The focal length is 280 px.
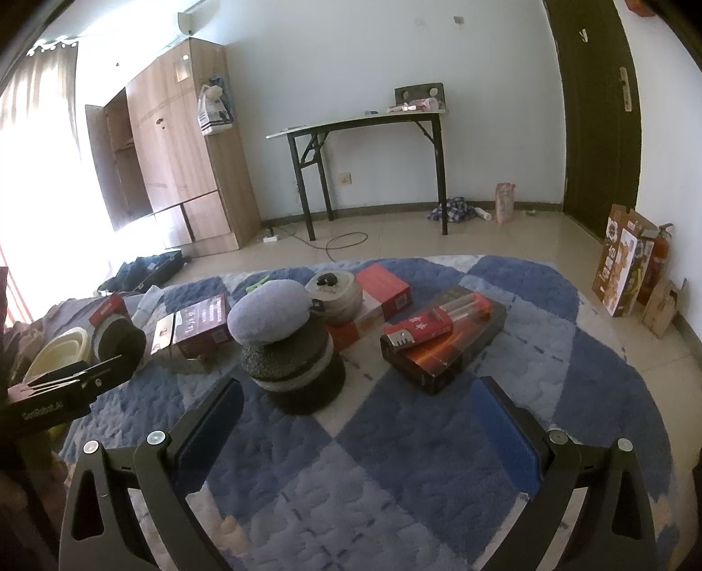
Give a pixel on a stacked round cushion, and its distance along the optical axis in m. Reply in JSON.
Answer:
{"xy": [290, 347], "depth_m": 0.188}

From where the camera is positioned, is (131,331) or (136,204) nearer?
(131,331)

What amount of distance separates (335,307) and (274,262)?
161.9 centimetres

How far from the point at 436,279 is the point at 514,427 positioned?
23.8cm

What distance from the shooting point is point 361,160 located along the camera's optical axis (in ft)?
6.647

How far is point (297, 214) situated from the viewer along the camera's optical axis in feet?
7.650

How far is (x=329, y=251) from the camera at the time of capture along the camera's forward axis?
1.769 meters

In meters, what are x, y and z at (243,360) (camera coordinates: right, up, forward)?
(-0.081, -0.056, 0.191)

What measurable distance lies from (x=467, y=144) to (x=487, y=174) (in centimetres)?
29.7

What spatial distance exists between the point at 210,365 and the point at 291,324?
0.434 feet

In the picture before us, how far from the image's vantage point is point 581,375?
0.501 ft

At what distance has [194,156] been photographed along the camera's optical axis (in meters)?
1.643

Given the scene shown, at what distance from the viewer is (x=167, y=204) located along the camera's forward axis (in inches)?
73.22

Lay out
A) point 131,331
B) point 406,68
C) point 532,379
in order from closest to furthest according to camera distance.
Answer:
point 532,379 < point 131,331 < point 406,68

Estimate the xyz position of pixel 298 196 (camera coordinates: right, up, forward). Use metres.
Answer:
(-0.447, 0.759, 2.243)

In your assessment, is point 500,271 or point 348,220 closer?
point 500,271

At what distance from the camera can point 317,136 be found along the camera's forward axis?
5.999 ft

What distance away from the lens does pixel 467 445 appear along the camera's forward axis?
0.146 m

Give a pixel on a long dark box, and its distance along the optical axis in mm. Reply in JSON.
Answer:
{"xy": [446, 342], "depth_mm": 190}
